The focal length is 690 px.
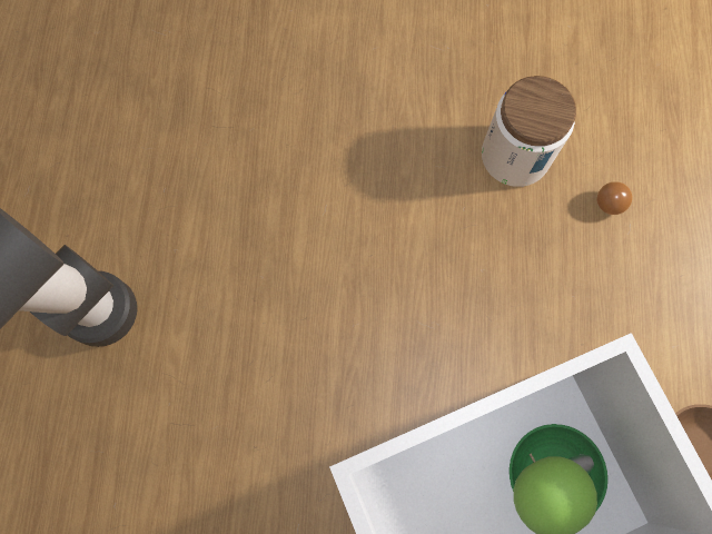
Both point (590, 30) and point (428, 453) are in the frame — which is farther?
point (590, 30)

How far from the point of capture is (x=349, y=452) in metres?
0.768

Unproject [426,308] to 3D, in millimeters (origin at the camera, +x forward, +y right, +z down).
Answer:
(812, 83, 49)

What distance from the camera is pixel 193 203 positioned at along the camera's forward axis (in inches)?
33.48

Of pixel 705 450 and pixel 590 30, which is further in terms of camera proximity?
pixel 590 30

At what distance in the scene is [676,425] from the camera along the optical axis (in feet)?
1.994

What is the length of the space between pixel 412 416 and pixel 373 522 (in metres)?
0.121

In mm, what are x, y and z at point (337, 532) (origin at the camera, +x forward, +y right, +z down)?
(745, -20, 288)

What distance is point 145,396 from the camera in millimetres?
786

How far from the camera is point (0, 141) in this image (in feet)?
2.871

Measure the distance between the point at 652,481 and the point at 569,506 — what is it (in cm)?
10.2

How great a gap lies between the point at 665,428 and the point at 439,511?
259 mm

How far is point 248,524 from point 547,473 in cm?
32.4

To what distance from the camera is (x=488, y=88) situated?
89.1cm

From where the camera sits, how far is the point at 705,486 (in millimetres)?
593

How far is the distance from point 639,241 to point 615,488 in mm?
291

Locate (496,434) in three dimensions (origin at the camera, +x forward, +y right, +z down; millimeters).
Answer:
(769, 157, 187)

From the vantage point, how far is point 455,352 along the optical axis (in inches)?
31.39

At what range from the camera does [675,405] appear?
0.779 metres

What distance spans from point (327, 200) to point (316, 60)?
0.198 meters
